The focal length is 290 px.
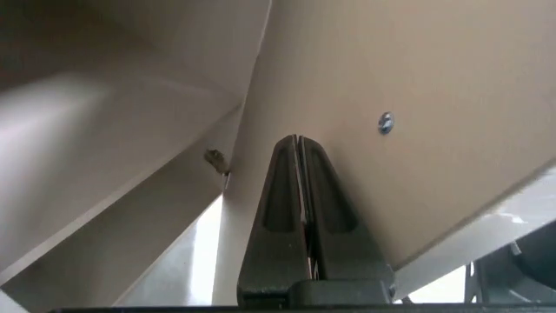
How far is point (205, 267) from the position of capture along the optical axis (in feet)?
2.174

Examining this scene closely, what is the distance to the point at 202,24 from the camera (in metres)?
0.414

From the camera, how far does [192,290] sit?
641 mm

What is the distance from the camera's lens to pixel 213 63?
1.454 ft

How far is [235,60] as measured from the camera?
425mm

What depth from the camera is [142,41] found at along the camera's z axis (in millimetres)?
472
